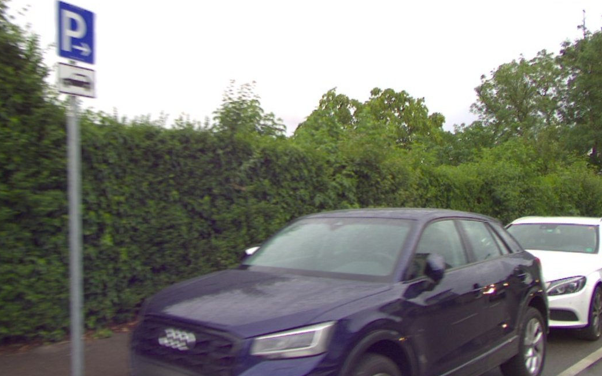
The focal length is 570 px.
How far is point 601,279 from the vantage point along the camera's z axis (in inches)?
298

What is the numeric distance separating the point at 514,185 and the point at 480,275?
1184 cm

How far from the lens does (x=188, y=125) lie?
23.8ft

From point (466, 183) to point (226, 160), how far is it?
319 inches

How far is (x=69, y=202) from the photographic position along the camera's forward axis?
5.90 meters

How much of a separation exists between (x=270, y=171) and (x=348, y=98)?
87.5 feet

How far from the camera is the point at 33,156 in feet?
18.2

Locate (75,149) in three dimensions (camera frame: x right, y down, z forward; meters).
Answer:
(-2.40, -0.40, 5.85)

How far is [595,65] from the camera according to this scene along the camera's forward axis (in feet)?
124

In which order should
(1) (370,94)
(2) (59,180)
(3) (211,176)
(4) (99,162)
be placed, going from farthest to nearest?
(1) (370,94) → (3) (211,176) → (4) (99,162) → (2) (59,180)

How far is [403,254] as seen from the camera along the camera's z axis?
13.3ft

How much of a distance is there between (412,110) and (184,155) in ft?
93.2

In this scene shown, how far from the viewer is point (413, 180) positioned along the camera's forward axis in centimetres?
1148

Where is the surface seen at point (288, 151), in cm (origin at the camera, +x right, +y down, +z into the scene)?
(-21, -54, 896)

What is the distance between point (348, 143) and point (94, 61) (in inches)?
265

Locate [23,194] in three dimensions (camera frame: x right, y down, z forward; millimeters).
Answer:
(-2767, 62, 5398)

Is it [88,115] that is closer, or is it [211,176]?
[88,115]

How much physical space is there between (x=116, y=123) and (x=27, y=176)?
4.58 feet

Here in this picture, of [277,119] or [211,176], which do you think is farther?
[277,119]

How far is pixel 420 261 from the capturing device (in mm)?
4043

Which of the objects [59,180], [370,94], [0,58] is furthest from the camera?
[370,94]

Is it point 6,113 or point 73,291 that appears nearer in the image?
point 6,113

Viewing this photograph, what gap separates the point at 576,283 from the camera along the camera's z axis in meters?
7.30
